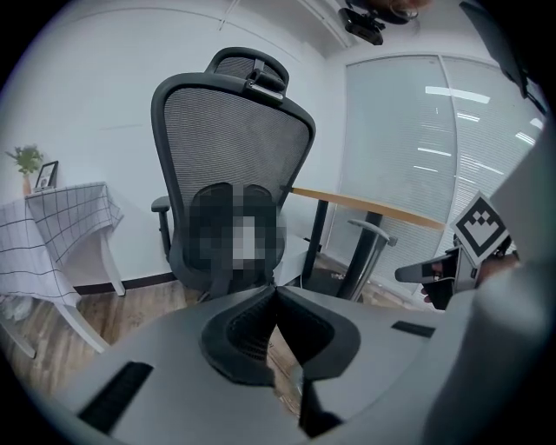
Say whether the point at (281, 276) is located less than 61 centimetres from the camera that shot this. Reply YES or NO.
NO
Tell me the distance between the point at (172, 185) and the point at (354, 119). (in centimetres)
164.4 centimetres
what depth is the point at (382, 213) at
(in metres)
0.304 metres
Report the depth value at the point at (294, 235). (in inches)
51.7 inches
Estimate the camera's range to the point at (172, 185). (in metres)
0.286 metres
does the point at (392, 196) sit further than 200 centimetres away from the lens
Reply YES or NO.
NO
